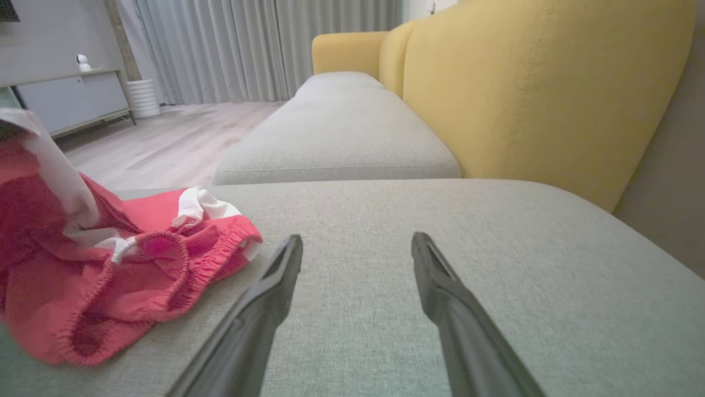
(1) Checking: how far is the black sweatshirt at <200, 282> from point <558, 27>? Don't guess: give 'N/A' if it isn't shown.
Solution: N/A
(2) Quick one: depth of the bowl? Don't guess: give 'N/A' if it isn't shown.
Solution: N/A
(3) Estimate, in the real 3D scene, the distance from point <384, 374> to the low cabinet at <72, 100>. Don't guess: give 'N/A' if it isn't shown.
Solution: 289.7 centimeters or so.
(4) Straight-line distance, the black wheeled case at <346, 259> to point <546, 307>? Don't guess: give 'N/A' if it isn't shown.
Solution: N/A
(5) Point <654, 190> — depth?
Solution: 49.3 centimeters from the camera.
